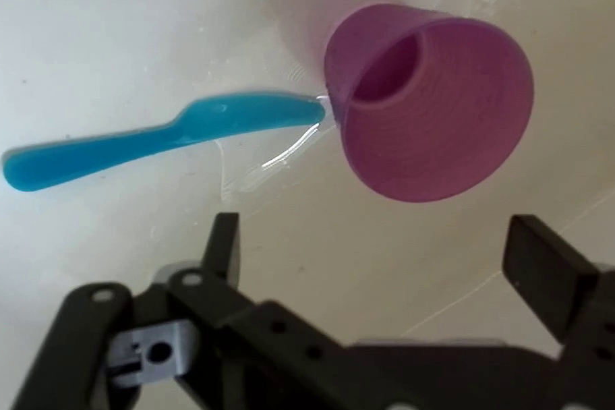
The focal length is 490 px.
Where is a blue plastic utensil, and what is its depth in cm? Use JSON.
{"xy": [217, 117], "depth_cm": 26.6}
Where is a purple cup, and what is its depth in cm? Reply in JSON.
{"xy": [427, 70], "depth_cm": 25.9}
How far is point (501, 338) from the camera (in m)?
0.337
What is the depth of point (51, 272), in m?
0.299
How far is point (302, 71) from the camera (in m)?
0.262
